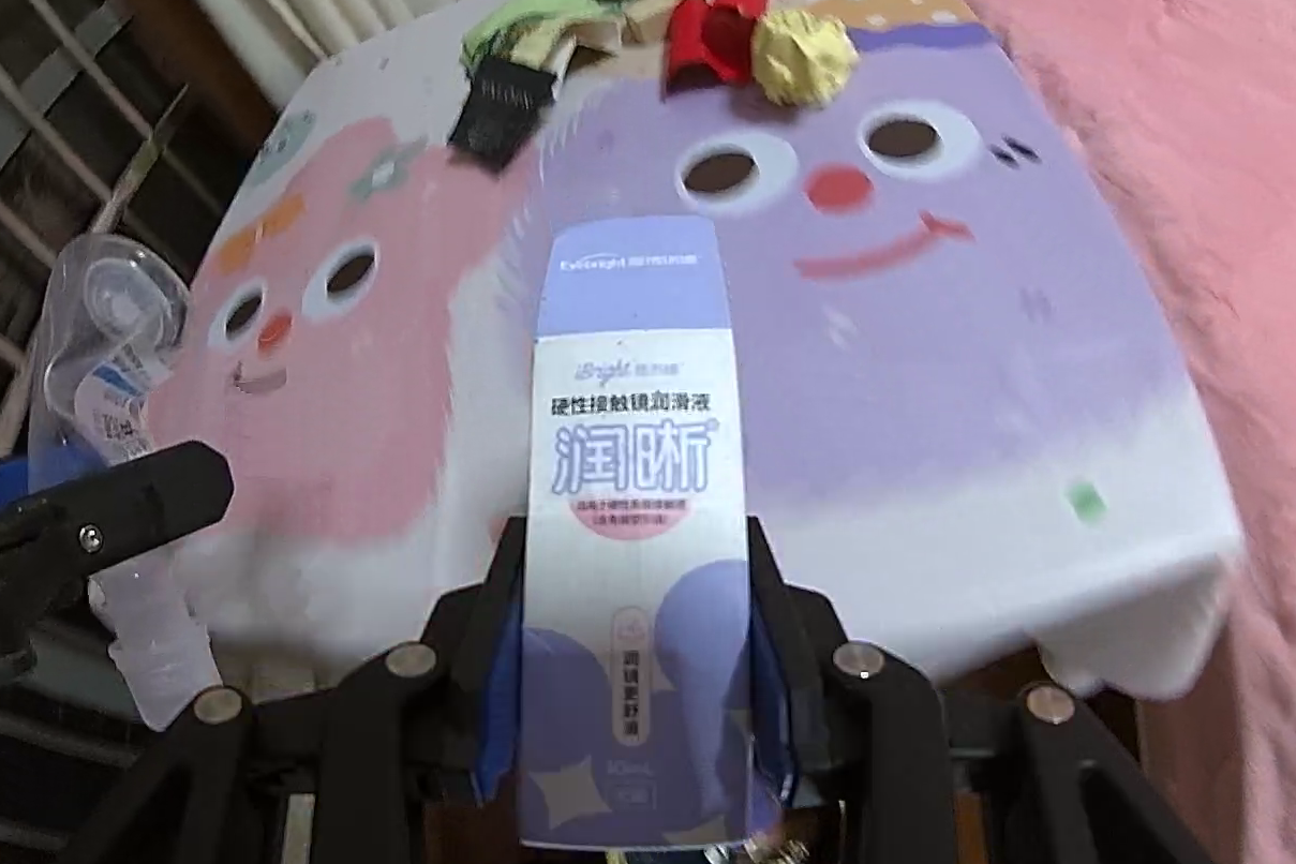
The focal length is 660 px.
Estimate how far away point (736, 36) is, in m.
0.355
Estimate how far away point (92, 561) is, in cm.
8.9
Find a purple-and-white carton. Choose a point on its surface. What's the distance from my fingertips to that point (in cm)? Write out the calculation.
Where the fingertips would meet: at (634, 544), depth ≈ 12.9 cm
Purple-and-white carton: at (629, 505), depth ≈ 10.0 cm
Forward = object depth - fingertip depth = 10.0 - 12.9 = -2.9 cm
Right of the fingertips ≈ -0.1 cm
Down from the fingertips ≈ -1.5 cm
Straight-line distance = √(forward² + right² + down²) = √((-2.9)² + (-0.1)² + (-1.5)²) = 3.3 cm
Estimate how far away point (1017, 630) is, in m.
0.191
